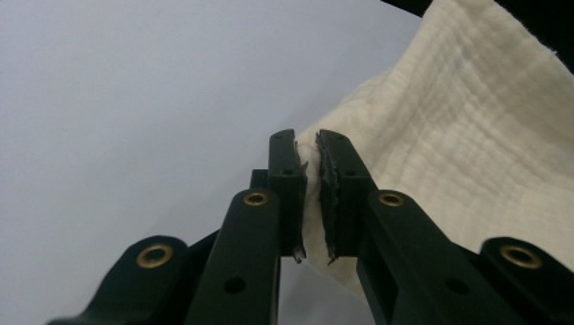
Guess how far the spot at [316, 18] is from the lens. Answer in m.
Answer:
0.252 m
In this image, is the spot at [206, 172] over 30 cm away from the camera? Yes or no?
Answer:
no
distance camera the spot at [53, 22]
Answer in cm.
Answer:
22.3 cm
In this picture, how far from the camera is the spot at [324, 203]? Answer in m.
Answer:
0.099 m
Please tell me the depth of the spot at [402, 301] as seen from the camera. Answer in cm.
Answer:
5.9 cm
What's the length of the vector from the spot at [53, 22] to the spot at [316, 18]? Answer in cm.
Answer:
20.6 cm
